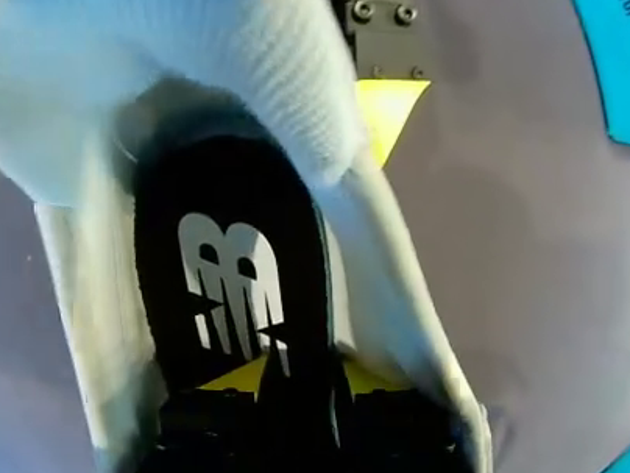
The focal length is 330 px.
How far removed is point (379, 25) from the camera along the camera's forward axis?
69 millimetres

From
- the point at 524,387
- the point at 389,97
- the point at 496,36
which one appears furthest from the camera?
the point at 524,387

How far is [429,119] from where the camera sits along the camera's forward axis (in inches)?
5.44

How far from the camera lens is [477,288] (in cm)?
15.0

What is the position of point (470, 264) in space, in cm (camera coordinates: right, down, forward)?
(7.6, 1.4, 14.8)

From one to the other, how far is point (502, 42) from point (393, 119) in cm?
13.1

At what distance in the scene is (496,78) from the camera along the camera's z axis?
0.14 meters

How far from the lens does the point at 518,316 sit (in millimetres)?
156

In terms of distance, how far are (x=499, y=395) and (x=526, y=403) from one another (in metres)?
0.03

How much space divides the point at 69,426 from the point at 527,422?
11.96 inches

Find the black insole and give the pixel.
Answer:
(231, 259)

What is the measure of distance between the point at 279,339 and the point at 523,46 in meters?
0.20

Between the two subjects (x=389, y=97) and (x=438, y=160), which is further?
(x=438, y=160)

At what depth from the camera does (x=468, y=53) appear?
13.7 centimetres

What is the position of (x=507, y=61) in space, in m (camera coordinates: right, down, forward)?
(0.108, -0.097, 0.140)

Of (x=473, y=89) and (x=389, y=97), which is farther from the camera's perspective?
(x=473, y=89)

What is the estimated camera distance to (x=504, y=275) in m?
0.15

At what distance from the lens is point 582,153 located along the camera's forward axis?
0.502 feet
